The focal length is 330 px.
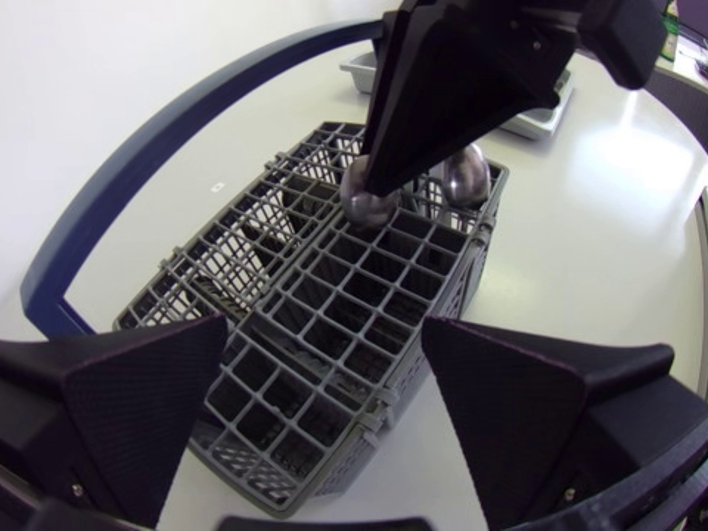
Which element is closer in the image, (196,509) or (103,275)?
(196,509)

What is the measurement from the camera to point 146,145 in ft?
0.239

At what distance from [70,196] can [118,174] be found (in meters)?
0.604

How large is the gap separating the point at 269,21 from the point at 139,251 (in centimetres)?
62.9

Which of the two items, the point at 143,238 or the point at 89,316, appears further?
the point at 143,238

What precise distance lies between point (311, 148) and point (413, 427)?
20.9 cm

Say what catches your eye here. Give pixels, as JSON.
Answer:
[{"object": "spoon", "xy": [366, 208]}]

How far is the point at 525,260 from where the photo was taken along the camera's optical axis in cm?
28.2

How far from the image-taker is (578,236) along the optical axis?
28.5cm

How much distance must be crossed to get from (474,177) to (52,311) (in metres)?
0.173

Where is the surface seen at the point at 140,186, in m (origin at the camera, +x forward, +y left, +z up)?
(0.077, 0.058, 0.021)

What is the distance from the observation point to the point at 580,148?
36.2 centimetres

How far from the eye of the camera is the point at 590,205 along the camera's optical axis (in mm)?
305

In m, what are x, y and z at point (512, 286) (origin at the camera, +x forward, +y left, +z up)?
(0.269, -0.139, -0.020)

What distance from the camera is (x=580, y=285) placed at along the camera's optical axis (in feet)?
0.837

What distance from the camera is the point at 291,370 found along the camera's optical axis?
0.139 metres

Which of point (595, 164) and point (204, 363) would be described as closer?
point (204, 363)

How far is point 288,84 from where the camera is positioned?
614 millimetres
